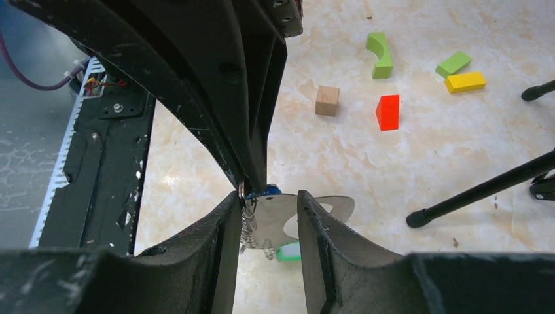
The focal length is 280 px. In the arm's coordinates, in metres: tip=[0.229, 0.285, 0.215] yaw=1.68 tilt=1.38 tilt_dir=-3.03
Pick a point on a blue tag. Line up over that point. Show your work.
Blue tag: pixel (267, 191)
Where the gripper would land: (272, 216)
Offset right in the image ≈ -0.002 m
Offset up in the image ≈ 0.005 m
Image right, in the arm's axes = (cos(yaw), sin(yaw)) = (cos(1.68), sin(1.68)) = (-0.109, 0.994)
Image up, in the arm's axes = (-sin(yaw), cos(yaw)) = (-0.994, -0.109)
Move = offset right × image right + offset up × image up = -0.002 × (-0.109, 0.994) + 0.005 × (-0.994, -0.109) = (-0.005, -0.003) m
Goal = tip + move = (0.229, 0.285) + (-0.005, -0.003) = (0.224, 0.282) m
Length of the move = √((-0.005)² + (-0.003)²) = 0.006 m
Lined up before moving (within 0.02 m)? 0.006 < 0.02, so yes
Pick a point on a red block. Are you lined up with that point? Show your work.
Red block: pixel (387, 112)
Where the gripper would land: (272, 216)
Offset right in the image ≈ 0.152 m
Offset up in the image ≈ 0.191 m
Image right, in the arm's axes = (cos(yaw), sin(yaw)) = (cos(1.68), sin(1.68)) = (-0.109, 0.994)
Image up, in the arm's axes = (-sin(yaw), cos(yaw)) = (-0.994, -0.109)
Move = offset right × image right + offset up × image up = 0.152 × (-0.109, 0.994) + 0.191 × (-0.994, -0.109) = (-0.206, 0.130) m
Goal = tip + move = (0.229, 0.285) + (-0.206, 0.130) = (0.023, 0.415) m
Length of the move = √((-0.206)² + 0.130²) = 0.244 m
Lined up (within 0.02 m)? 0.244 ≥ 0.02, so no
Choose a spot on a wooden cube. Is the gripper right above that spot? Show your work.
Wooden cube: pixel (327, 101)
Where the gripper would land: (272, 216)
Offset right in the image ≈ 0.069 m
Offset up in the image ≈ 0.206 m
Image right, in the arm's axes = (cos(yaw), sin(yaw)) = (cos(1.68), sin(1.68)) = (-0.109, 0.994)
Image up, in the arm's axes = (-sin(yaw), cos(yaw)) = (-0.994, -0.109)
Move = offset right × image right + offset up × image up = 0.069 × (-0.109, 0.994) + 0.206 × (-0.994, -0.109) = (-0.212, 0.046) m
Goal = tip + move = (0.229, 0.285) + (-0.212, 0.046) = (0.017, 0.331) m
Length of the move = √((-0.212)² + 0.046²) = 0.217 m
Lined up (within 0.02 m)? 0.217 ≥ 0.02, so no
